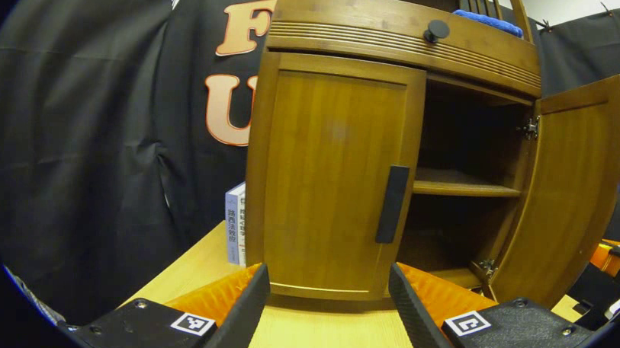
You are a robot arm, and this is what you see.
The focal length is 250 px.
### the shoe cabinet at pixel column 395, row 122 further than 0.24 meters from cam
Yes.

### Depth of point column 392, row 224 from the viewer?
I'd say 0.366 meters.

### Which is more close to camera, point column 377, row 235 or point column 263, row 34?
Point column 377, row 235, by the look of it.

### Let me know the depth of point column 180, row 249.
Maybe 1.042 meters.

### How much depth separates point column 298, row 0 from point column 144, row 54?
About 0.431 meters further away.

